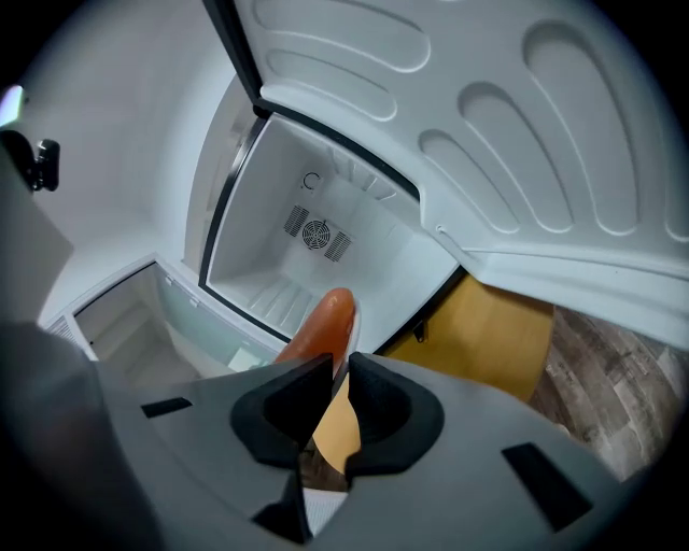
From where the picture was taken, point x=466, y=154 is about 100 millimeters away.
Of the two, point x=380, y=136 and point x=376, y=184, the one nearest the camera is point x=380, y=136.
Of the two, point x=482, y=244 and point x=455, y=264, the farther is point x=455, y=264.
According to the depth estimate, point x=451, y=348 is 234 millimeters from the camera.
